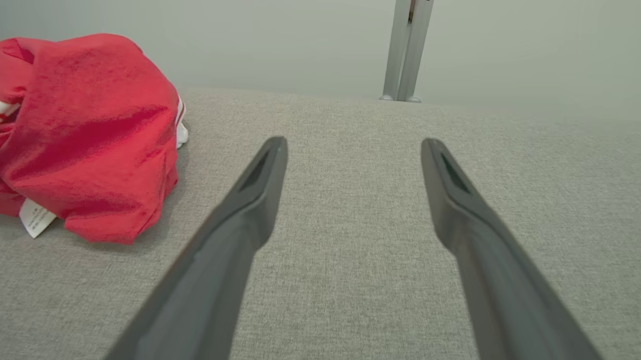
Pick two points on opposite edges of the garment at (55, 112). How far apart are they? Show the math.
Actual size ≈ 14.6 cm
Endpoints: (36, 237), (67, 40)
Apparent size = √((67 - 36)² + (237 - 40)²) = 199 px
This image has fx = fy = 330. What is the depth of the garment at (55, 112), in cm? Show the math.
Depth = focal length × actual size / apparent size = 330 × 14.6 / 199 = 24.2 cm
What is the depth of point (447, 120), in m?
0.432
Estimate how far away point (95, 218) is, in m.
0.224
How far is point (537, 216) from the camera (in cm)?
28.3
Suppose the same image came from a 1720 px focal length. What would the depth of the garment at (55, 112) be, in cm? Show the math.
Depth = focal length × actual size / apparent size = 1720 × 14.6 / 199 = 126.2 cm
